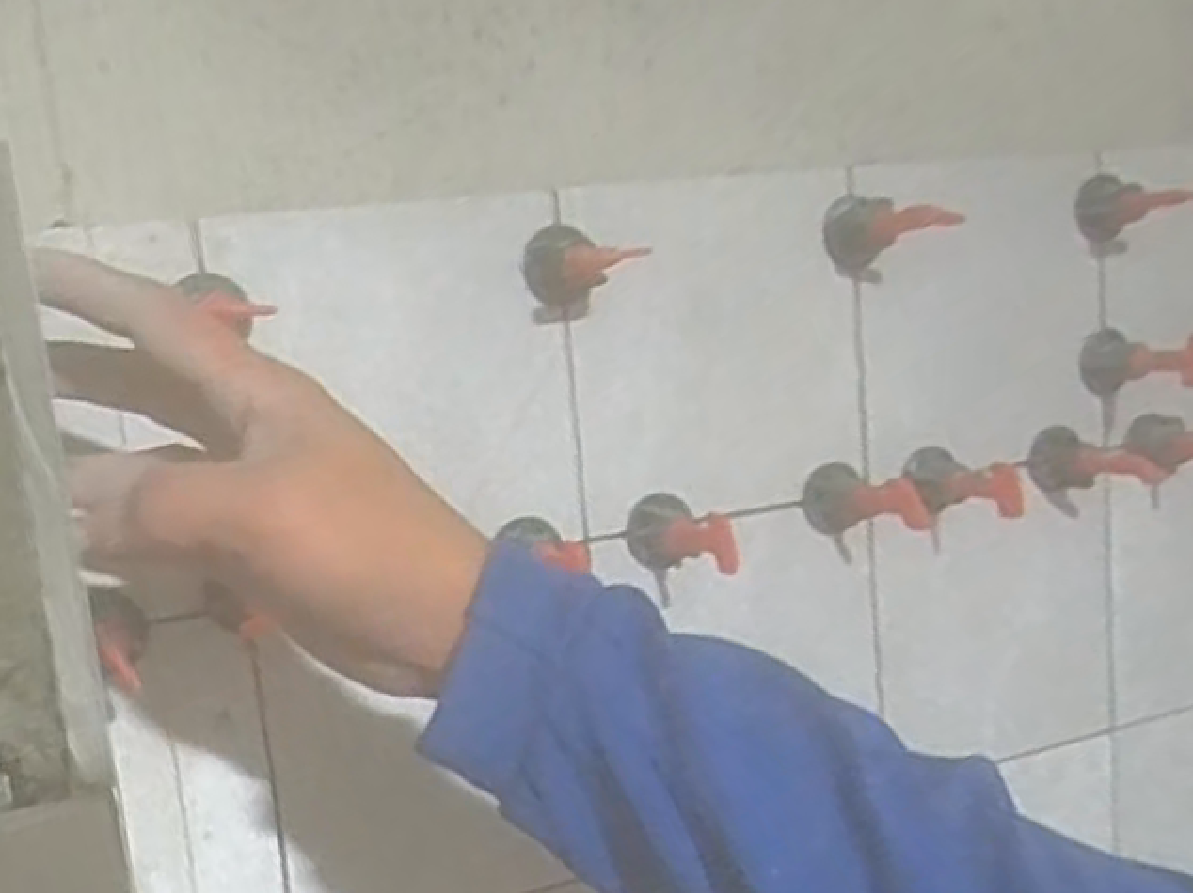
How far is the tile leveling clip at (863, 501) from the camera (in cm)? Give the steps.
Edge pixels: (801, 505), (922, 498)
Actual span ≈ 5.4 cm
Apparent span = √((922 - 801)² + (505 - 498)²) = 121 px
Focal length ≈ 1250 px
Distance = focal length × actual span / apparent span = 1250 × 5.4 / 121 = 55.8 cm
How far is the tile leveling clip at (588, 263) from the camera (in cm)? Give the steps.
Edge pixels: (521, 272), (650, 249)
Actual span ≈ 5.2 cm
Apparent span = √((650 - 521)² + (272 - 249)²) = 131 px
Distance = focal length × actual span / apparent span = 1250 × 5.2 / 131 = 49.6 cm
